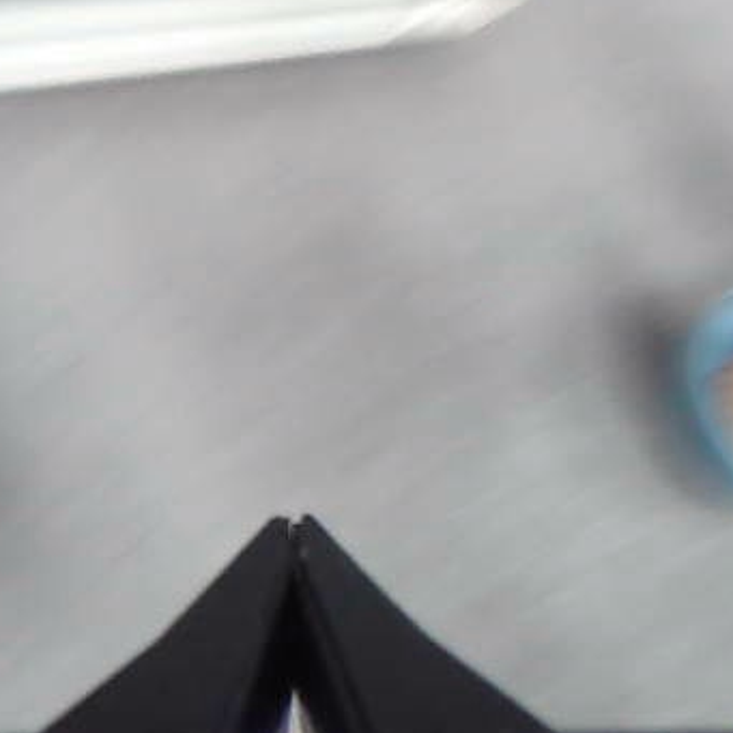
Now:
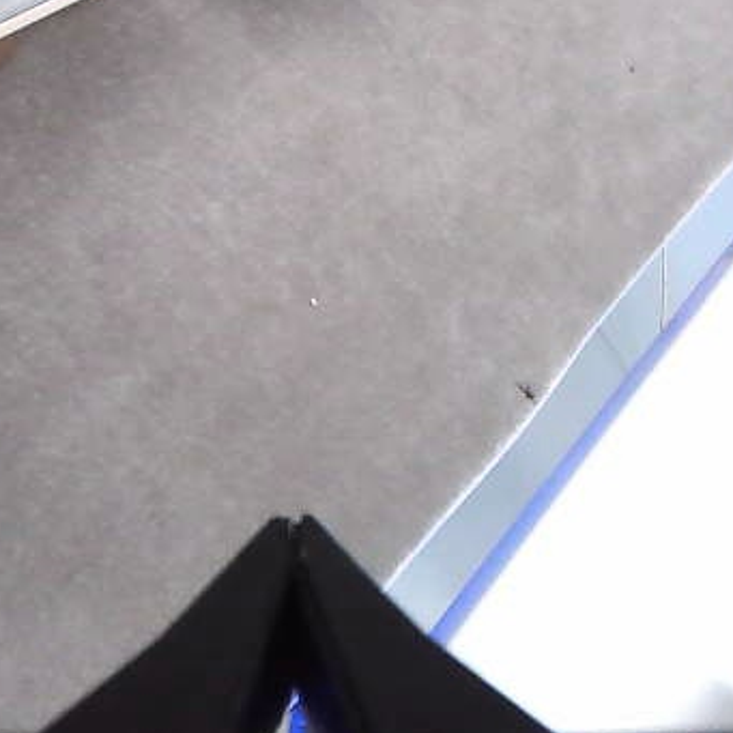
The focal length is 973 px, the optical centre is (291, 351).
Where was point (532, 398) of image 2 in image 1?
out of view
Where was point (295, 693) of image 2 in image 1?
on the gripper
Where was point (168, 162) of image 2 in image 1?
[466, 444]
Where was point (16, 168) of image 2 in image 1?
[352, 418]
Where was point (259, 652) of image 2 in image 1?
on the gripper
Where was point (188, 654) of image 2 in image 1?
on the gripper
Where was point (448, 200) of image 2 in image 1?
[691, 542]
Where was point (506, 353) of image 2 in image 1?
[717, 698]
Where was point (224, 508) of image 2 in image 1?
out of view
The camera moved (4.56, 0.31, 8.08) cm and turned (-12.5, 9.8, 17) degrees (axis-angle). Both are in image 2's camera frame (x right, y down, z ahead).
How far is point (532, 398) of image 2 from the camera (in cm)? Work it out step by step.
In image 1: out of view, so can't triangulate
Depth by eye ≈ 40.5 cm
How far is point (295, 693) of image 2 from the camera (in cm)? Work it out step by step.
In image 1: it moves with the camera, so can't triangulate
Depth by eye ≈ 11.6 cm
